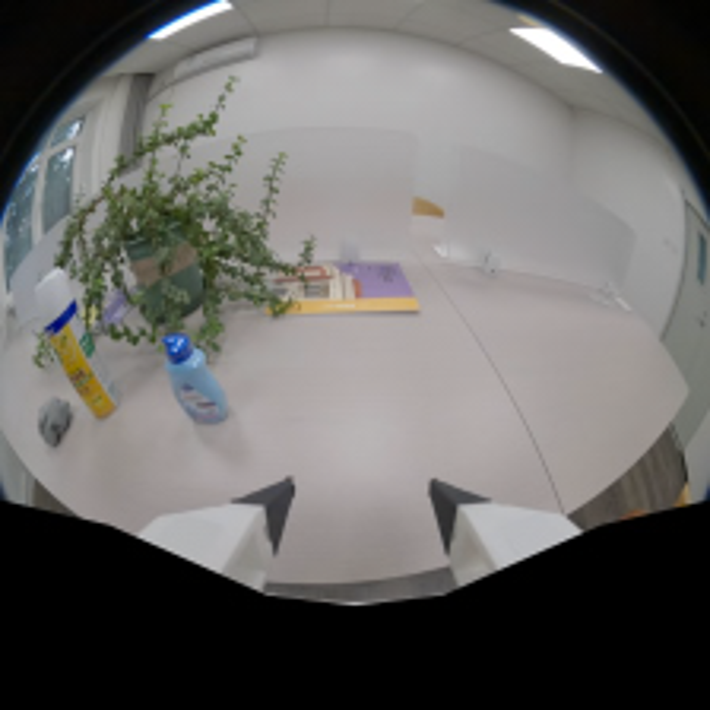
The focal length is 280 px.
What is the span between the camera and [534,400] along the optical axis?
12.45 inches

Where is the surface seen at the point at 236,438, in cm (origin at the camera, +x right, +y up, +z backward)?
(-12.6, -8.7, -26.5)

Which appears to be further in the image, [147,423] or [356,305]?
[356,305]

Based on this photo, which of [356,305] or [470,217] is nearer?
[356,305]

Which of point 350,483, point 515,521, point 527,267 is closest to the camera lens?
point 515,521

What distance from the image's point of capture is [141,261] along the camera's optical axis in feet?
1.021

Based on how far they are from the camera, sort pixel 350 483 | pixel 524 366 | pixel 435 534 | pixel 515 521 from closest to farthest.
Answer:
1. pixel 515 521
2. pixel 435 534
3. pixel 350 483
4. pixel 524 366

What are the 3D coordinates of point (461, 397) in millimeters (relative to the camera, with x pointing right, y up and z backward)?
(130, -50, -321)

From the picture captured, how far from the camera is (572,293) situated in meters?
0.620

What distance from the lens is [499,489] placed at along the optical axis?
22.8 centimetres

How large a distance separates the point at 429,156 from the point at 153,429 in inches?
29.42

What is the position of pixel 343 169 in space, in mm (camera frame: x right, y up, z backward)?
(-22, 368, -453)

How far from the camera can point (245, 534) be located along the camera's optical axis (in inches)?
2.86

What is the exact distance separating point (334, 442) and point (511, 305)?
463 millimetres

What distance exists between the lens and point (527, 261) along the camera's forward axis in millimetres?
632

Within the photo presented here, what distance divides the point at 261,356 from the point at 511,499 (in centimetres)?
35.0

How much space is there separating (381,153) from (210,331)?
1.486ft

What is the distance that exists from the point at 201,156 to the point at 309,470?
0.611 meters

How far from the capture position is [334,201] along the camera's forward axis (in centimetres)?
49.6

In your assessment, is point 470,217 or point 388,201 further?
point 470,217

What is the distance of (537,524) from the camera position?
0.213 feet

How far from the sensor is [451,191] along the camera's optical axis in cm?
53.0

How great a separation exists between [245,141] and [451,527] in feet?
2.006
